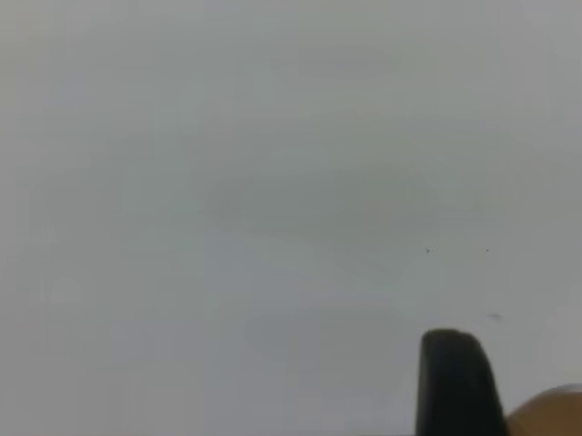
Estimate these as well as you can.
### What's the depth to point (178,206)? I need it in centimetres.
Around 50.3 cm

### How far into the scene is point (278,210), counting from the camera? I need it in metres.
Around 0.500 m

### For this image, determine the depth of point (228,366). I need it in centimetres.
Around 46.7 cm

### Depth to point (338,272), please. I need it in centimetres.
Around 48.5 cm

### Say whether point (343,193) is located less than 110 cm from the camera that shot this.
Yep

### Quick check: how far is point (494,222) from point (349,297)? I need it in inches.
Around 3.6 in

